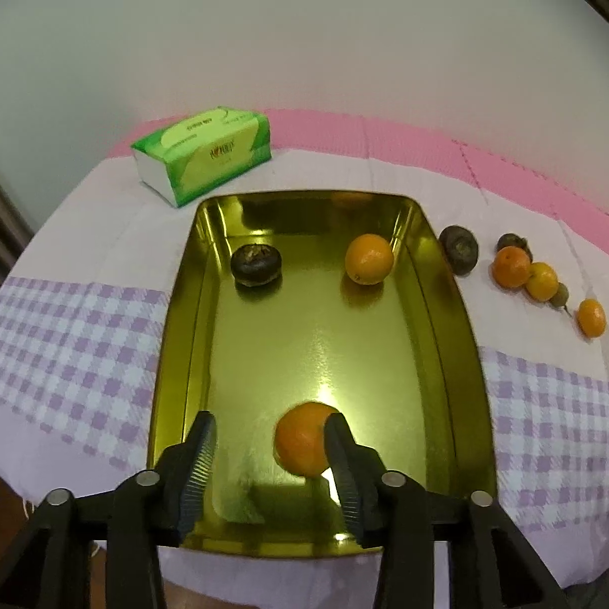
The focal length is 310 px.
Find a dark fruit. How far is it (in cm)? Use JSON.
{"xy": [255, 261], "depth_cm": 22.0}
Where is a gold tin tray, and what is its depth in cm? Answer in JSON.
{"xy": [186, 310], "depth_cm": 19.7}
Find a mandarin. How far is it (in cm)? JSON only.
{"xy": [300, 443], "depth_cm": 15.0}
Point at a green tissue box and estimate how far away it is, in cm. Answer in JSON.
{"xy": [202, 154], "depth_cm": 26.4}
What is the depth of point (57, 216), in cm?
32.8
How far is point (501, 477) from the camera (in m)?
0.150
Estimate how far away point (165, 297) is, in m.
0.238
